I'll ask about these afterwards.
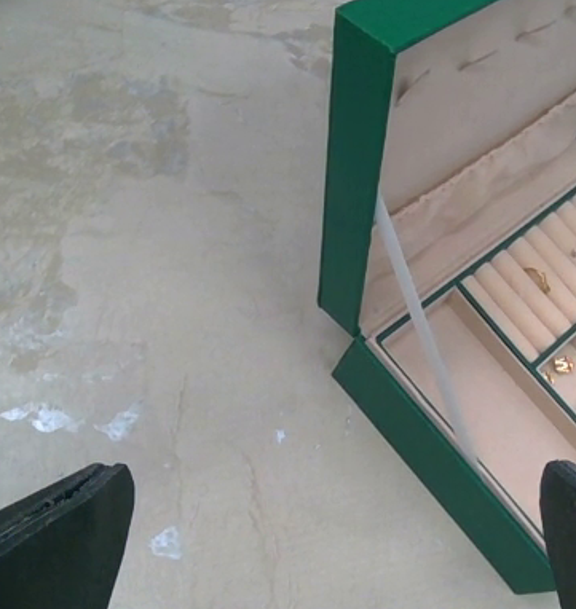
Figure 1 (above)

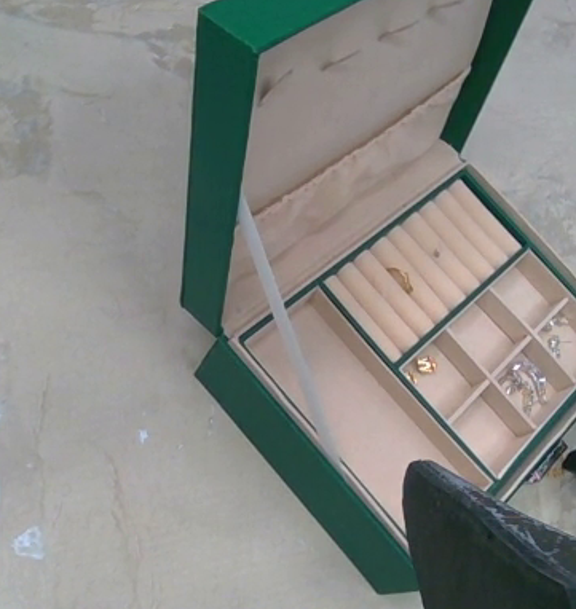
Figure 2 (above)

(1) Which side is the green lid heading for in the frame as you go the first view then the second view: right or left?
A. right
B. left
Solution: B.
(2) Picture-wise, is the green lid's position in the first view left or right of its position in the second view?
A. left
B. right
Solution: B.
